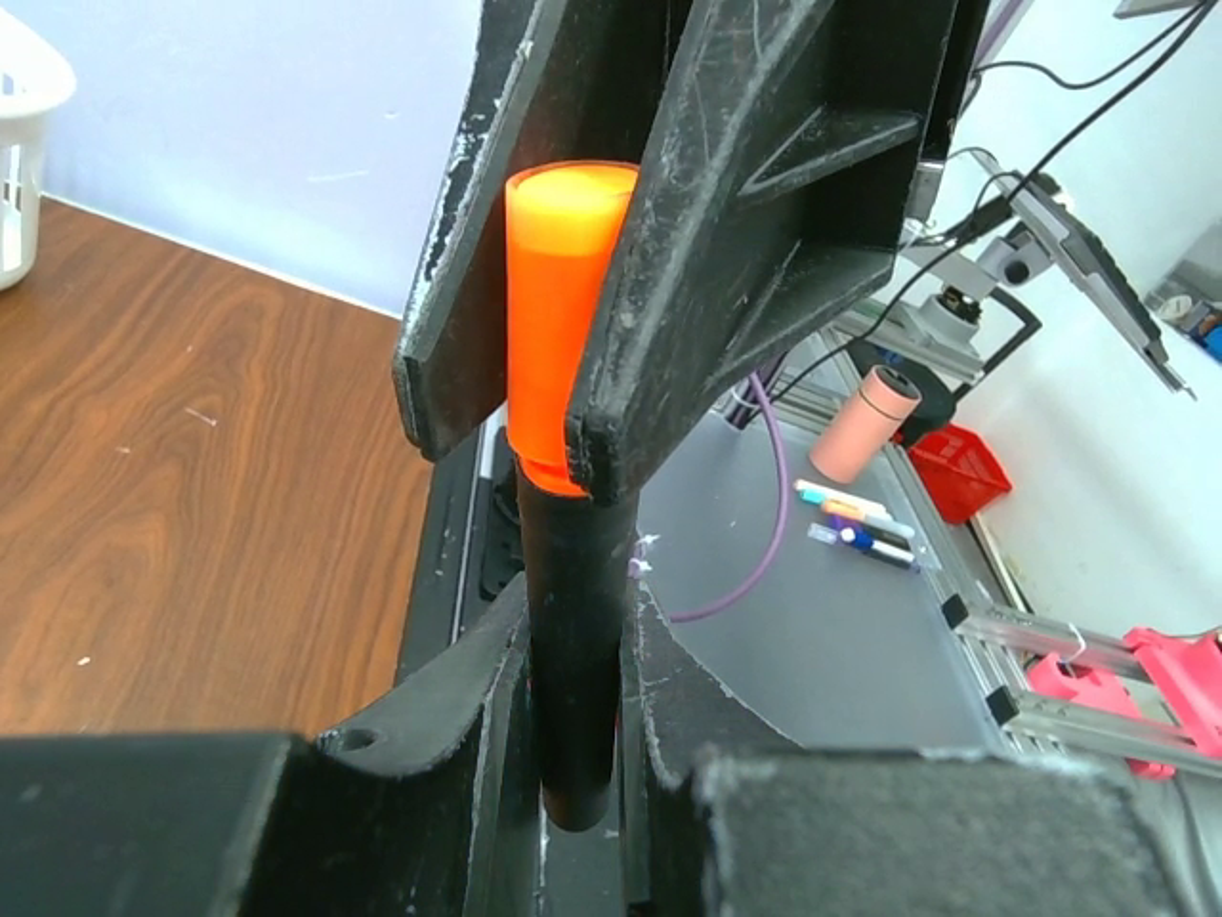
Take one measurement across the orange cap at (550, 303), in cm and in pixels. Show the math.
Actual size ≈ 3.5 cm
Edges: (523, 468), (574, 163)
Size in pixels = sqrt((574 - 523)^2 + (468 - 163)^2) = 309 px
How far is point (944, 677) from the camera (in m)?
0.710
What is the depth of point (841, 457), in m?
0.887
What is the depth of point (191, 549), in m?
0.470
